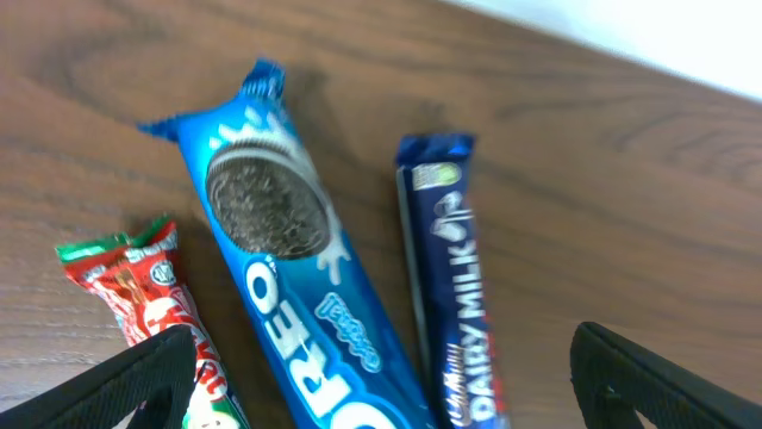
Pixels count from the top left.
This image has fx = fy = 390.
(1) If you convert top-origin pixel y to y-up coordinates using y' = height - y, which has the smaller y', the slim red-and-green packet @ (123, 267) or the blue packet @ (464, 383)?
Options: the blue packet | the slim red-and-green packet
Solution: the blue packet
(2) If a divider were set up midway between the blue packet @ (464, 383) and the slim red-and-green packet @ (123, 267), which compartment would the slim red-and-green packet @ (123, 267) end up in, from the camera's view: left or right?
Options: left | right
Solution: left
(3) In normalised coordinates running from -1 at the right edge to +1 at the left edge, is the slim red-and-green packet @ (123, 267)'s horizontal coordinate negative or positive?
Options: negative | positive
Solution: positive
